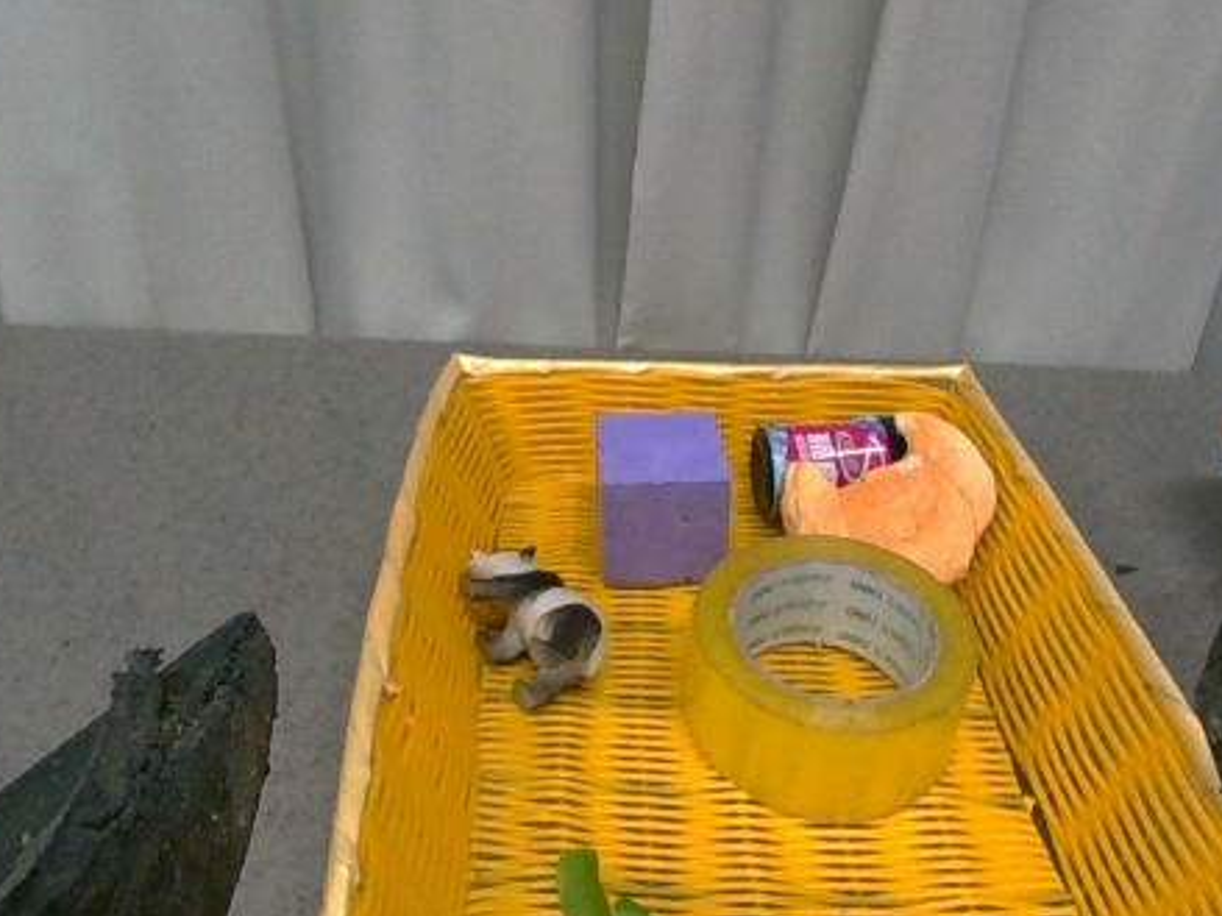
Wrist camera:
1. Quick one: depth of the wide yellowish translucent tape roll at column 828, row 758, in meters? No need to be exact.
0.40 meters
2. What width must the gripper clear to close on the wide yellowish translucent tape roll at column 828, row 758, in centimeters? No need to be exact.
10 centimeters
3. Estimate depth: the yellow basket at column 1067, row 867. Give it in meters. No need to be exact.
0.40 meters
